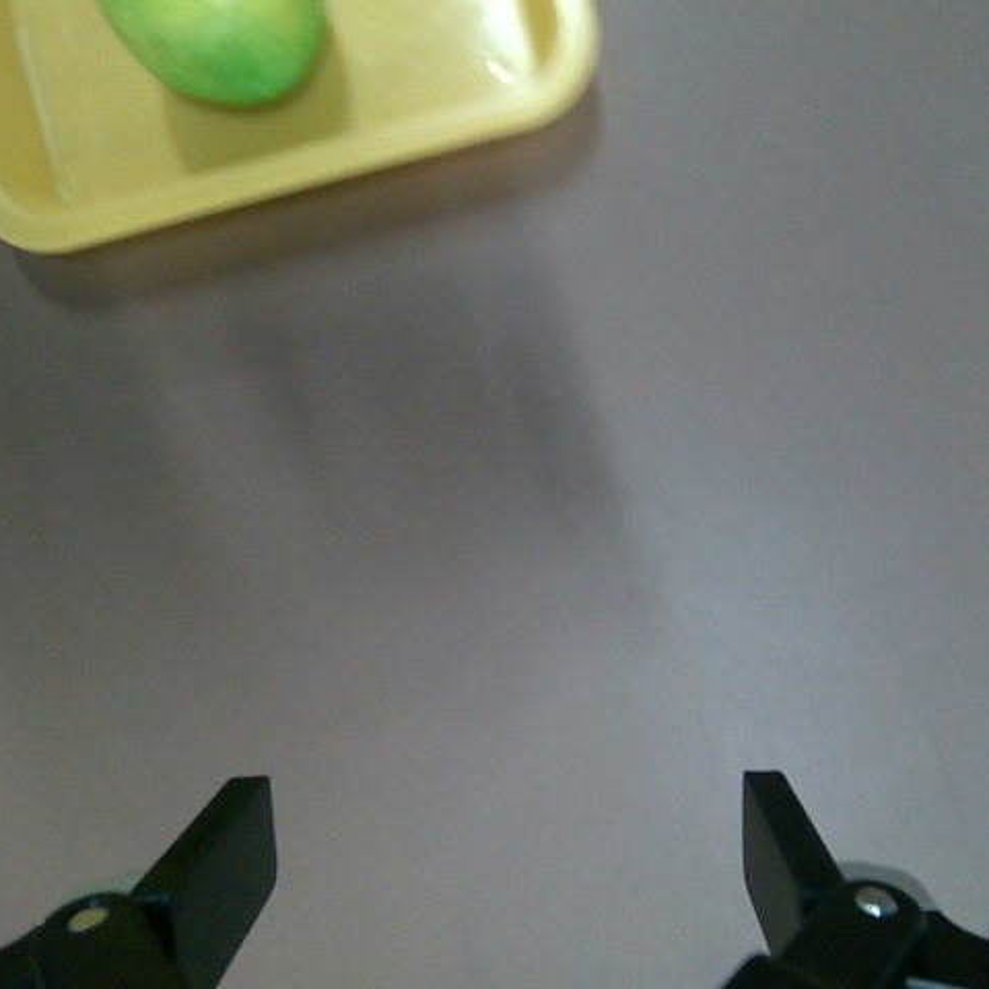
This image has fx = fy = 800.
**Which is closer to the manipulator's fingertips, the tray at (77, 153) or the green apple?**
green apple

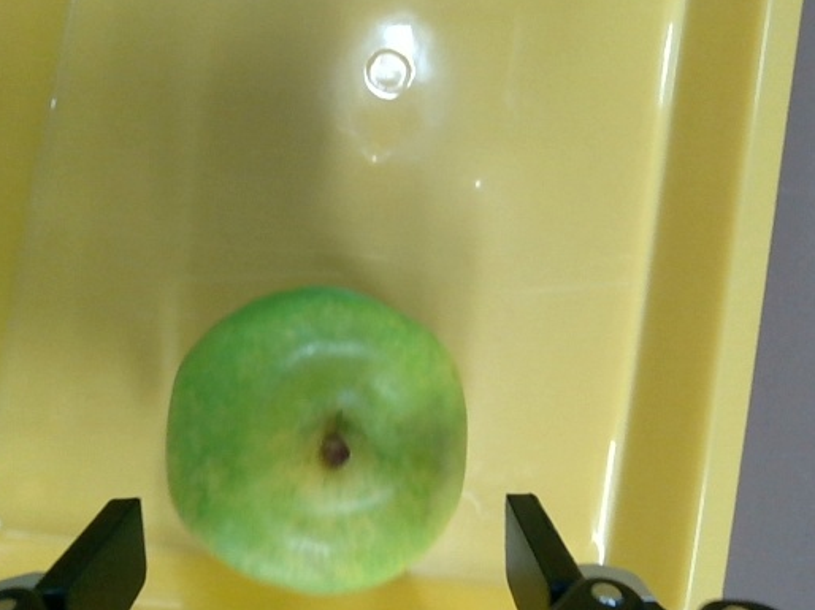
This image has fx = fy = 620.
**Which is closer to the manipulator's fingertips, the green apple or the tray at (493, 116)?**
green apple

